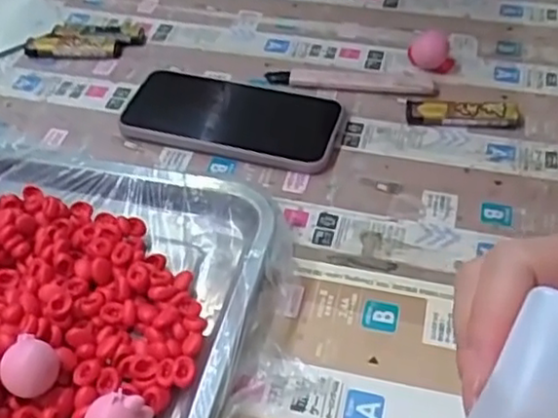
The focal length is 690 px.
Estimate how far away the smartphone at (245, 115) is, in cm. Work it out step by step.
Edges: (129, 100), (336, 142)
Actual size across the view ≈ 15.8 cm
Apparent size = √((336 - 129)² + (142 - 100)²) = 211 px
Depth = focal length × actual size / apparent size = 690 × 15.8 / 211 = 51.7 cm
